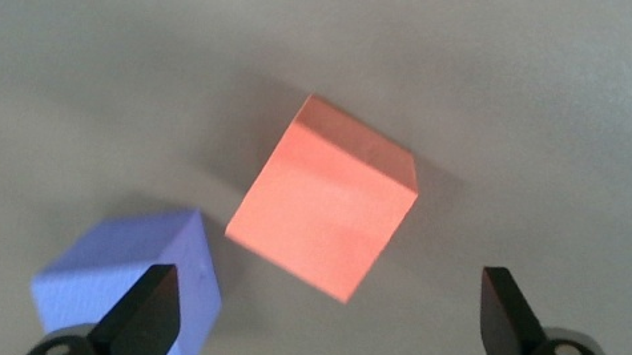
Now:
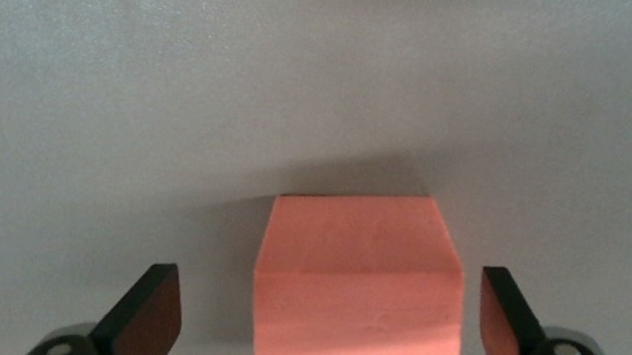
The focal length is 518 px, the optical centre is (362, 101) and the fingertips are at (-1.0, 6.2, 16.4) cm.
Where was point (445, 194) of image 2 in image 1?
[420, 158]
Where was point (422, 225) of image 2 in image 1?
[400, 161]
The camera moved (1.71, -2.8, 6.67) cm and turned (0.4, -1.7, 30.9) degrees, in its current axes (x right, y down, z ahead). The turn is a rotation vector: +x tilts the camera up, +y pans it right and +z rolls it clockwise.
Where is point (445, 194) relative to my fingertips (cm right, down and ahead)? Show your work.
Match in image 1: (420, 158)
Lens distortion: small
With the camera's turn undone = (420, 158) rotated by (-0.4, 1.7, -30.9) degrees = (457, 120)
Shift in y = 120 - 194 = -74 px
Pixels from centre = 120 - 101 = 19 px
Depth = (focal length × move down - pixels from centre × move ahead) / shift = (518 × (-2.8) - 19 × 6.67) / (-74) = (-1450.4 - 126.73) / (-74) = -1577.13 / (-74) = 21.3 cm
Right of the camera = (x - centre x) × depth / focal length = (445 - 362) × 21.3 / 518 = 3.4 cm
Down from the camera = (y - centre y) × depth / focal length = (194 - 101) × 21.3 / 518 = 3.8 cm
From the fingertips = (right, down, depth) - fingertips = (3.4, 3.8, 21.3) - (-1.0, 6.2, 16.4) = (4.4, -2.4, 4.9) cm
Would closing now pinch that exact spot? no
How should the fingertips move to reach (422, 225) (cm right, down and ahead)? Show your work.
Match in image 1: (400, 161)
Lens distortion: small
With the camera's turn undone = (400, 161) rotated by (-0.4, 1.7, -30.9) degrees = (441, 132)
Shift in y = 132 - 225 = -93 px
Pixels from centre = 132 - 101 = 31 px
Depth = (focal length × move down - pixels from centre × move ahead) / shift = (518 × (-2.8) - 31 × 6.67) / (-93) = (-1450.4 - 206.77) / (-93) = -1657.17 / (-93) = 17.8 cm
Right of the camera = (x - centre x) × depth / focal length = (422 - 362) × 17.8 / 518 = 2.1 cm
Down from the camera = (y - centre y) × depth / focal length = (225 - 101) × 17.8 / 518 = 4.3 cm
From the fingertips = (right, down, depth) - fingertips = (2.1, 4.3, 17.8) - (-1.0, 6.2, 16.4) = (3.1, -1.9, 1.4) cm
Would closing now pinch that exact spot? no
